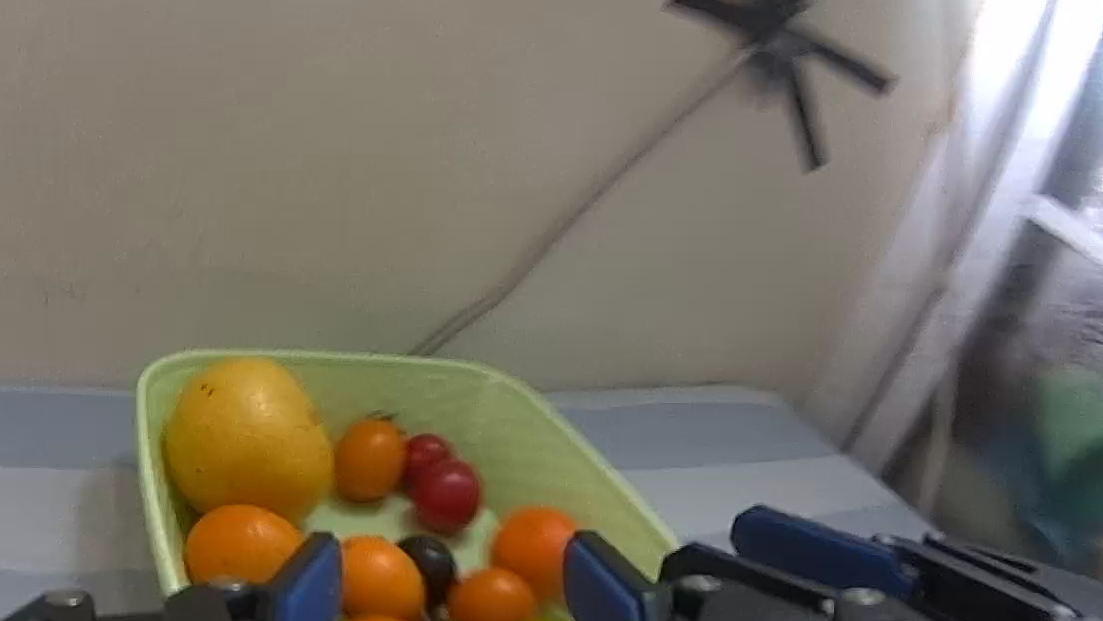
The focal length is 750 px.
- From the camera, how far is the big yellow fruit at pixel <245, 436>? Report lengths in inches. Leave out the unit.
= 9.5
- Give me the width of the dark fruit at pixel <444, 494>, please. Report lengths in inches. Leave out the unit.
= 1.1
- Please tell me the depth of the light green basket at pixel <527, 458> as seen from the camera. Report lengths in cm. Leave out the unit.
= 32.4
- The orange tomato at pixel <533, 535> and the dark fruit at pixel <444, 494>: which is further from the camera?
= dark fruit
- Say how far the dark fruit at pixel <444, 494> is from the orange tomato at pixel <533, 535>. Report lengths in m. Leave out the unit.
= 0.053
